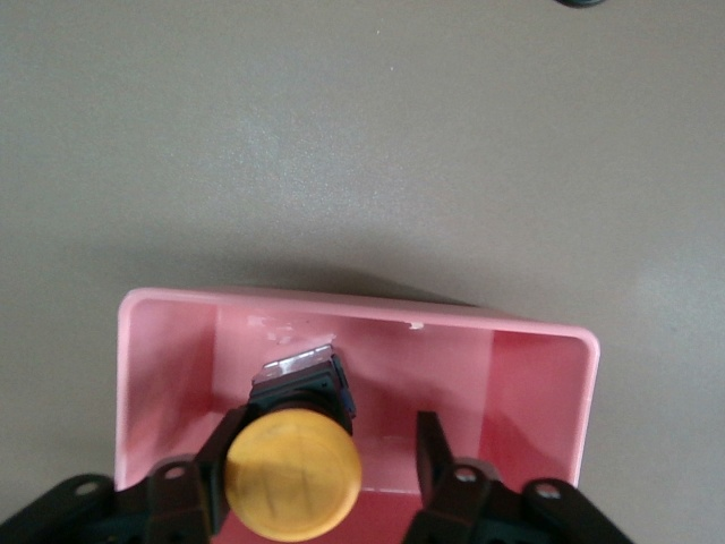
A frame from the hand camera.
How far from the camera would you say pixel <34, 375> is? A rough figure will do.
20cm
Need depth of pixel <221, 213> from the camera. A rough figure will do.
19cm
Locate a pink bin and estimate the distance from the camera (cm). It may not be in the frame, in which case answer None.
<534, 374>, 17cm
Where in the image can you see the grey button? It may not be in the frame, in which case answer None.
None
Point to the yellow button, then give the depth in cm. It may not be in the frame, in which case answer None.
<292, 474>, 12cm
